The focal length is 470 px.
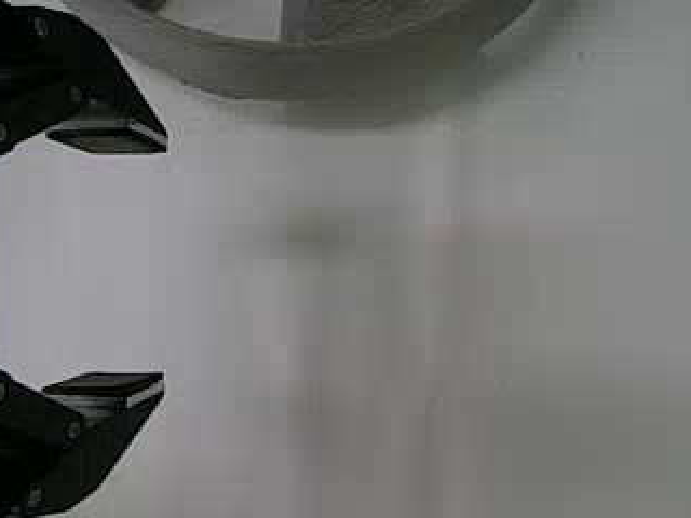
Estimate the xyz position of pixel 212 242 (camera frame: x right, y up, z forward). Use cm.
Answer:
(-6.4, 0.8, 23.0)

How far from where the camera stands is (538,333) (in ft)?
0.717

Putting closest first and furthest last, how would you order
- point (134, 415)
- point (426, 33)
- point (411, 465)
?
point (134, 415), point (426, 33), point (411, 465)

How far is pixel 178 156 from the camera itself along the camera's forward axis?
235 mm

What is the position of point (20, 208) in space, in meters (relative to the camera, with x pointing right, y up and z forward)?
(-0.161, 0.025, 0.237)

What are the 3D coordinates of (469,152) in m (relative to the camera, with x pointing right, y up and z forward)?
(0.061, 0.053, 0.228)

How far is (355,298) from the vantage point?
8.82 inches

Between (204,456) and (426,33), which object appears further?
(204,456)

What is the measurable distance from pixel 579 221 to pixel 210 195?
181 mm

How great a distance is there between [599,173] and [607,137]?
0.064ft

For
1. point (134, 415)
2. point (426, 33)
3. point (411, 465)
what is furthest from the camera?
point (411, 465)

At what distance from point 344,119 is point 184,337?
0.432ft

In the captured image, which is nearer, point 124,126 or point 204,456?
point 124,126

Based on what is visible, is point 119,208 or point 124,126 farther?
point 119,208

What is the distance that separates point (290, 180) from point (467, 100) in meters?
0.097

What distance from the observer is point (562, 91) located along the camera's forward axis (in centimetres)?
22.9

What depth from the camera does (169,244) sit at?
23.1 centimetres

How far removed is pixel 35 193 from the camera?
9.34 inches

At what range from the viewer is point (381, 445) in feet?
0.713

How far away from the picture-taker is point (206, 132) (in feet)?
0.771

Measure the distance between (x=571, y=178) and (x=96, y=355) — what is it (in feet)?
0.810

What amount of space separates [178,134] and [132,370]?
0.117m

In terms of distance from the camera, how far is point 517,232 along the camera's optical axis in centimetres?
22.3
